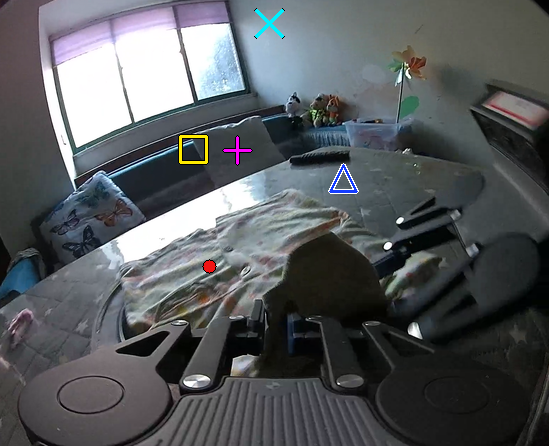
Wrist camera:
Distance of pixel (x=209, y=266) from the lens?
approx. 1.1 ft

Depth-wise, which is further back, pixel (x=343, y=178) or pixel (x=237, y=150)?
pixel (x=237, y=150)

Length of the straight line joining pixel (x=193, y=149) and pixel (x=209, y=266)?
approx. 5.5 ft

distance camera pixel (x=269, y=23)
approx. 6.7 ft

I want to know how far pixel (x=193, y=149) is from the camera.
approx. 5.9 ft

